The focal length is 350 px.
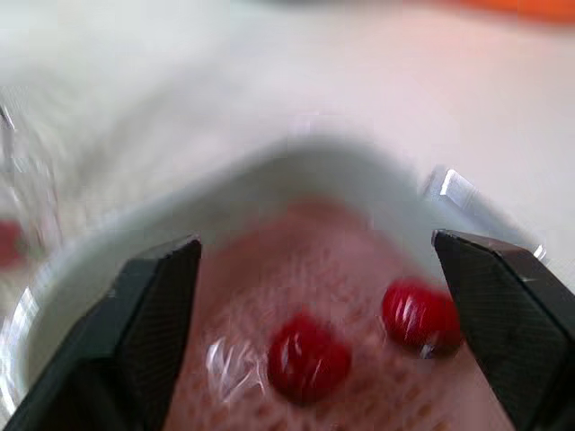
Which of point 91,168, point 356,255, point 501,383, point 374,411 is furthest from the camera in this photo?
point 91,168

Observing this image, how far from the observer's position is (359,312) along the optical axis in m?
0.163

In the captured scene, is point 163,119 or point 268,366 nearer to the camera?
point 268,366

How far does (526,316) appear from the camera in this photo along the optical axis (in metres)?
0.065

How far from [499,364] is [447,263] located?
0.030 m

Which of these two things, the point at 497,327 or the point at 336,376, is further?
the point at 336,376

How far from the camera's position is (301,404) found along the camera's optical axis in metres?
0.141

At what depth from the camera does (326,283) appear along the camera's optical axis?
17.2cm

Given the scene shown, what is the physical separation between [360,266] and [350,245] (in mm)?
12

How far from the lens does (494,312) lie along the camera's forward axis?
74 mm

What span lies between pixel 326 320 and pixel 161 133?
0.672 ft

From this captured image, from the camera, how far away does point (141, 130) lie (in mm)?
286

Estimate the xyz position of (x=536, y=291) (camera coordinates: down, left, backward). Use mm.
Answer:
(14, -46, -64)

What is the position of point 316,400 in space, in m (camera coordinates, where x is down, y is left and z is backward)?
(0.075, -0.013, -0.142)

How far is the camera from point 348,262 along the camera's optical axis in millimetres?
176

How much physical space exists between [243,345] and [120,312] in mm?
103

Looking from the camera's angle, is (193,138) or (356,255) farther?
(193,138)

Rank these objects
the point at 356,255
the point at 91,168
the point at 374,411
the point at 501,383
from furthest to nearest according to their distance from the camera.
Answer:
the point at 91,168 → the point at 356,255 → the point at 374,411 → the point at 501,383

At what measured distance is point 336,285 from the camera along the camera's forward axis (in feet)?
0.560

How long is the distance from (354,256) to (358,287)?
16 millimetres

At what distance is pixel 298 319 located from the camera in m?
0.160

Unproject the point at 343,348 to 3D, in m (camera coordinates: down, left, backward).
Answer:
(0.057, -0.025, -0.151)

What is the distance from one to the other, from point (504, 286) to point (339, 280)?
0.104m
